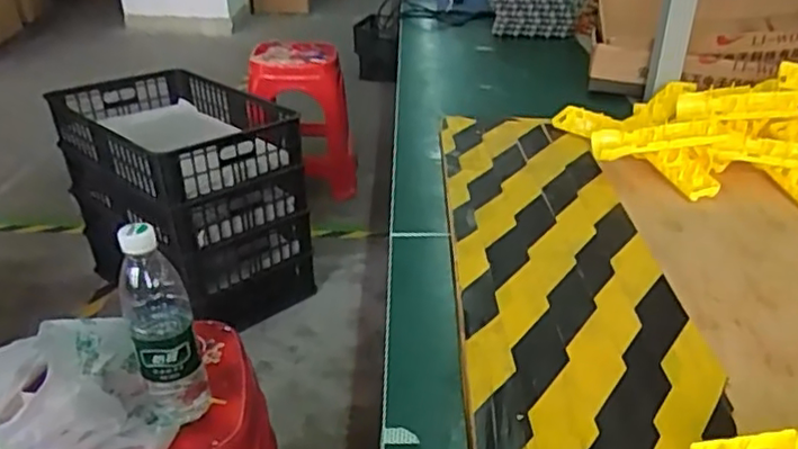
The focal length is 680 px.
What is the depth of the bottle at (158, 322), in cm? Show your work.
Edge pixels: (130, 223), (190, 423)
Real span ≈ 22.1 cm
Apparent span = √((190 - 130)² + (423 - 223)²) = 209 px
Distance from the camera = focal length × real span / apparent span = 680 × 22.1 / 209 = 71.9 cm
